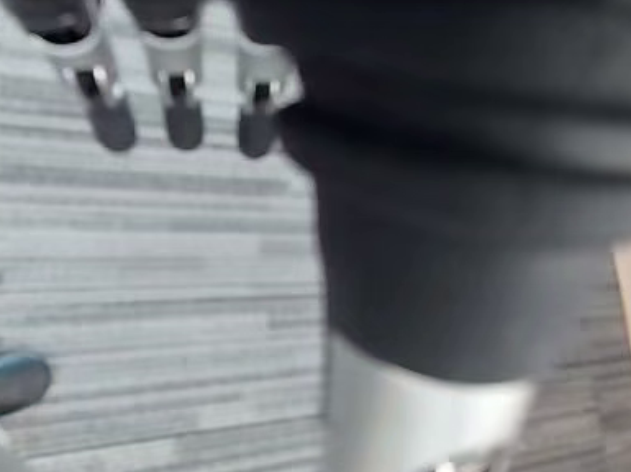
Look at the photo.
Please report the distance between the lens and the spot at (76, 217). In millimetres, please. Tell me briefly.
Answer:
Along the camera's viewing axis, the spot at (76, 217) is 580 mm out.
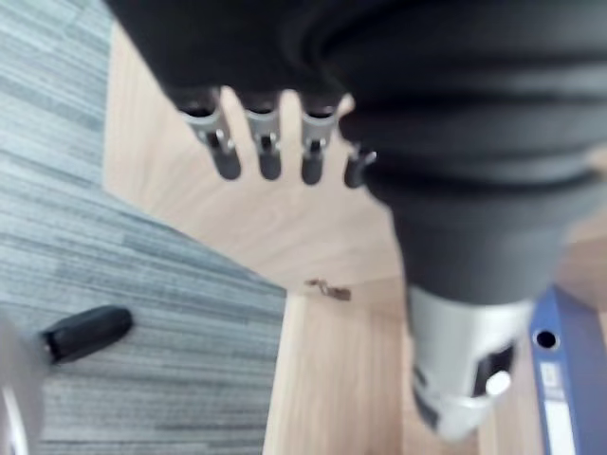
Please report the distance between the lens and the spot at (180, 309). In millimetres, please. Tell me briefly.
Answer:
Along the camera's viewing axis, the spot at (180, 309) is 564 mm out.
